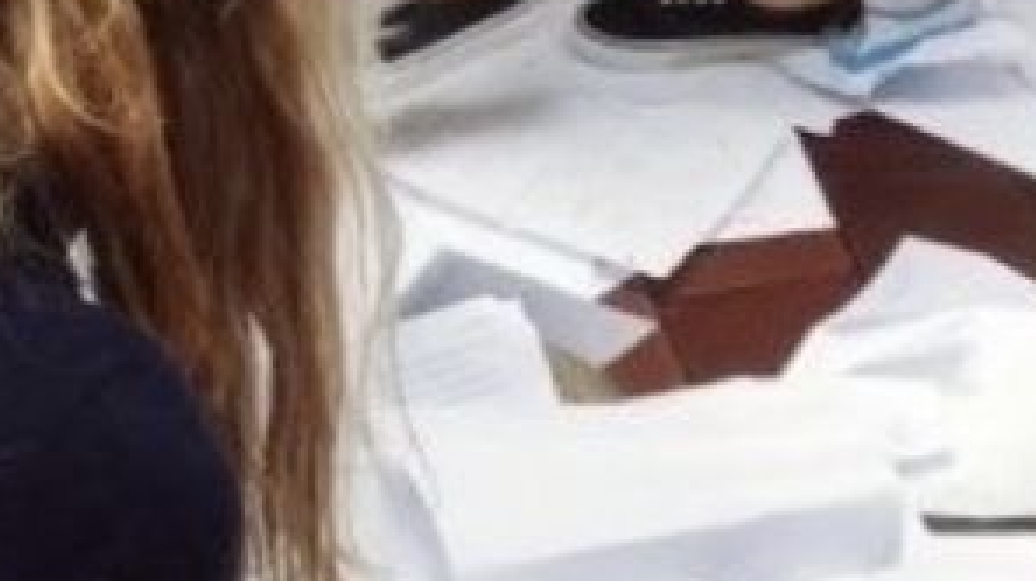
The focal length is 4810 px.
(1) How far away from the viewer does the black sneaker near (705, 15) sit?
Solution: In this image, the depth of the black sneaker near (705, 15) is roughly 137.0 in.
